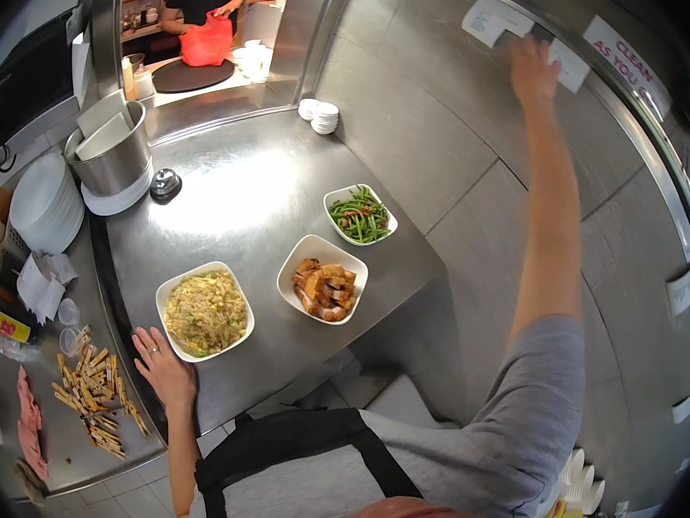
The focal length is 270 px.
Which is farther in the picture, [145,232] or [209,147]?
[209,147]

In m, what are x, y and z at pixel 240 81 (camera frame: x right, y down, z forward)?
(-0.415, -0.724, 0.838)

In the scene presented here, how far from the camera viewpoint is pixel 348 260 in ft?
1.71

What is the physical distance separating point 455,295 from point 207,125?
86.6cm

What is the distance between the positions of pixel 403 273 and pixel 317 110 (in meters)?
0.54

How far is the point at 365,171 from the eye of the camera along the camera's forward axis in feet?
2.49

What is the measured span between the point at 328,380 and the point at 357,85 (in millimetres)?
1302

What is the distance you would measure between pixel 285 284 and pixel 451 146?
17.95 inches

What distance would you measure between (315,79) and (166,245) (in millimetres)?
683

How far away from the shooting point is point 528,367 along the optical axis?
0.17 metres

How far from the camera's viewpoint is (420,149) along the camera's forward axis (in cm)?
58.8

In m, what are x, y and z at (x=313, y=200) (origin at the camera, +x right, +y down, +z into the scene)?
(-0.074, -0.140, 0.620)

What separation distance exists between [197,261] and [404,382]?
84.0 cm

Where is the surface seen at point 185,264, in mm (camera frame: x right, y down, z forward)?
(-303, 9, 440)

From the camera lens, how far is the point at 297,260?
488 millimetres

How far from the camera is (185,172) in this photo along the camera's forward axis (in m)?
0.54

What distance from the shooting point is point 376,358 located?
116.5 centimetres

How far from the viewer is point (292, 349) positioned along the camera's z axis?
445 millimetres

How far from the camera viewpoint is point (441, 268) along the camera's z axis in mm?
691
